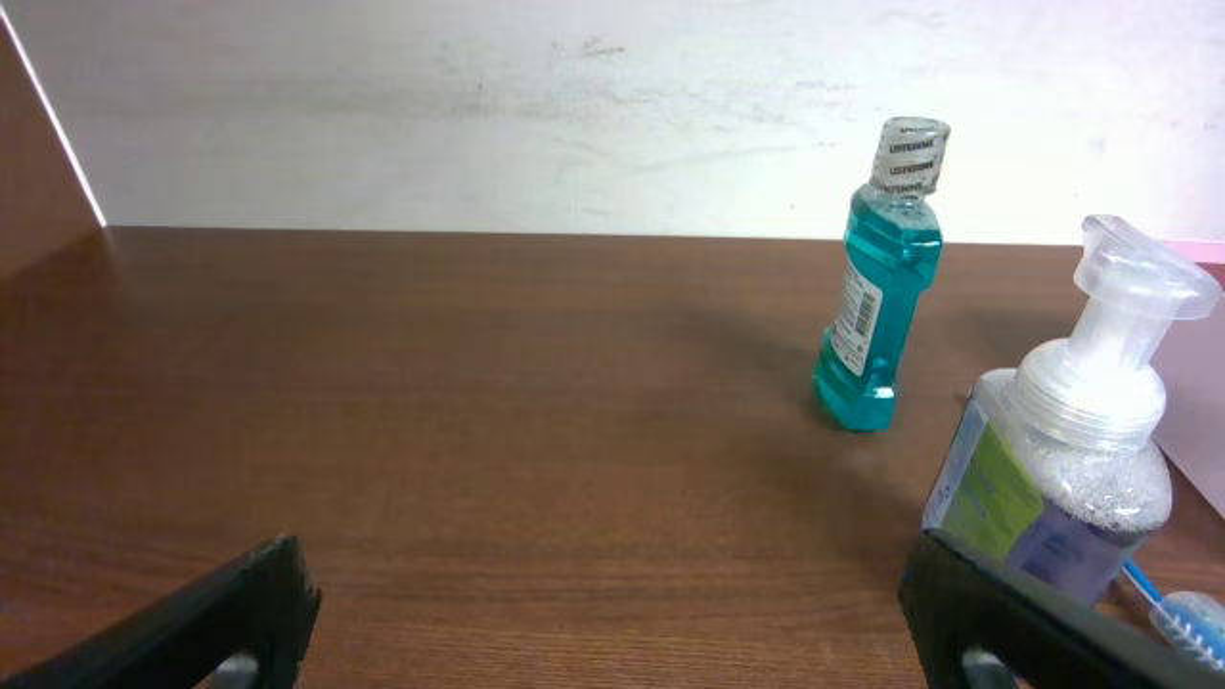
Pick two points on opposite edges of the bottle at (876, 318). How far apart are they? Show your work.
Actual span ≈ 17.6 cm
Endpoints: (853, 430), (918, 119)
Span in pixels = √((918 - 853)² + (430 - 119)²) = 318 px
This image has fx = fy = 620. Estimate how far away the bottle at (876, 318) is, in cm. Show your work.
Distance = focal length × actual span / span in pixels = 620 × 17.6 / 318 = 34.3 cm
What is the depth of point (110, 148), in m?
0.610
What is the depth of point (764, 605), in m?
0.281
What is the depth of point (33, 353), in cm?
45.2
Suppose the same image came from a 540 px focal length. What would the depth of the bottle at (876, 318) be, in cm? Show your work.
Distance = focal length × actual span / span in pixels = 540 × 17.6 / 318 = 29.9 cm
